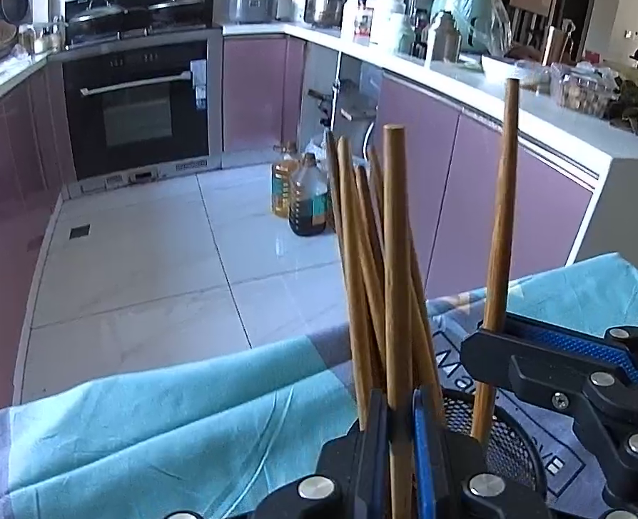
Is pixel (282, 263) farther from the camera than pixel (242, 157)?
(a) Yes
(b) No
b
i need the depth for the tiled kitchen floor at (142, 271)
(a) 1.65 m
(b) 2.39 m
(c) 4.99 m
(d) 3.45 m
a
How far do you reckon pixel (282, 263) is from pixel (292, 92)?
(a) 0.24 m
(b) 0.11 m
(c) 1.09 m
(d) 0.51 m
c
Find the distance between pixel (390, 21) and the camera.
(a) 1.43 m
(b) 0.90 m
a
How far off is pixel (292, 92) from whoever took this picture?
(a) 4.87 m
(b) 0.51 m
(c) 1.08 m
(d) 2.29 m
d
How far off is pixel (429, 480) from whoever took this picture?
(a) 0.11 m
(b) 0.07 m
b
